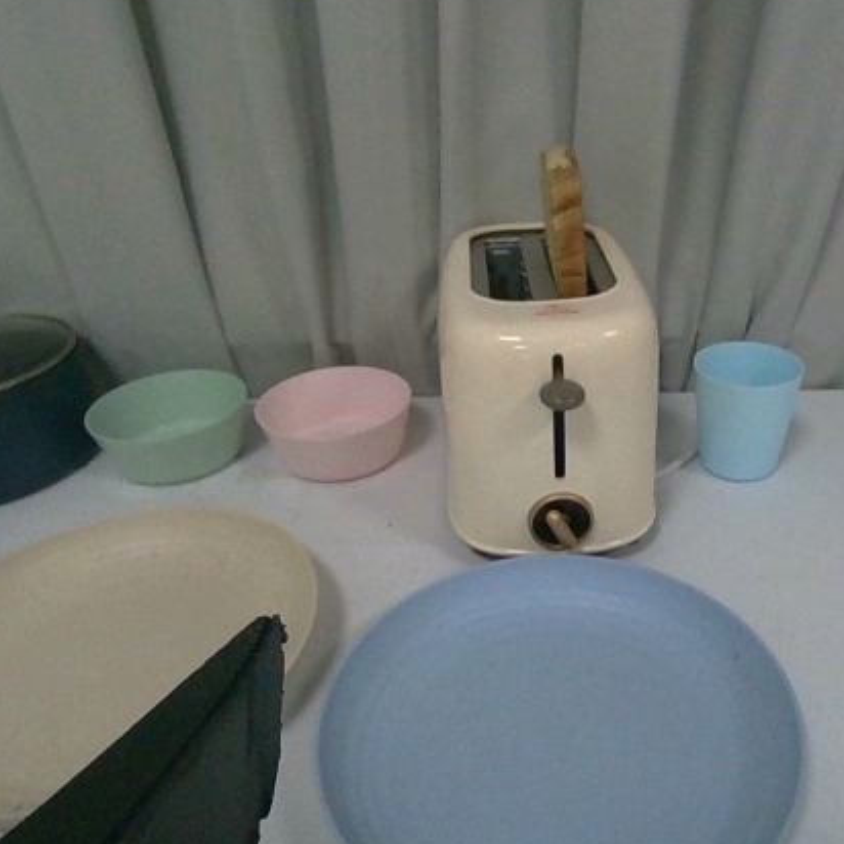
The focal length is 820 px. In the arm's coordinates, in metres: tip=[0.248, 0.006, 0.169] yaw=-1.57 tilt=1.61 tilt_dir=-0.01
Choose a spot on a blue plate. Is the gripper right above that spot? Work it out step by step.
Blue plate: at (564, 736)
Going straight down, the gripper lands: below the image
Offset right in the image: about 0.007 m
Offset up in the image: about 0.208 m
Image right, in the arm's axes = (cos(yaw), sin(yaw)) = (cos(-1.57), sin(-1.57)) = (0.001, -1.000)
Image up, in the arm's axes = (-sin(yaw), cos(yaw)) = (1.000, 0.001)
Move = offset right * image right + offset up * image up = 0.007 * (0.001, -1.000) + 0.208 * (1.000, 0.001) = (0.208, -0.007) m
Target = tip + move = (0.248, 0.006) + (0.208, -0.007) = (0.456, -0.001) m
Distance to move = sqrt(0.208^2 + (-0.007)^2) = 0.208 m
Lined up (within 0.02 m)? 0.208 >= 0.02, so no
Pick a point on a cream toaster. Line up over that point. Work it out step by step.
Cream toaster: at (550, 375)
Going straight down, the gripper lands: below the image
Offset right in the image: about 0.007 m
Offset up in the image: about 0.334 m
Image right, in the arm's axes = (cos(yaw), sin(yaw)) = (cos(-1.57), sin(-1.57)) = (0.001, -1.000)
Image up, in the arm's axes = (-sin(yaw), cos(yaw)) = (1.000, 0.001)
Move = offset right * image right + offset up * image up = 0.007 * (0.001, -1.000) + 0.334 * (1.000, 0.001) = (0.334, -0.007) m
Target = tip + move = (0.248, 0.006) + (0.334, -0.007) = (0.582, -0.001) m
Distance to move = sqrt(0.334^2 + (-0.007)^2) = 0.334 m
Lined up before the move (within 0.02 m)? 0.334 >= 0.02, so no
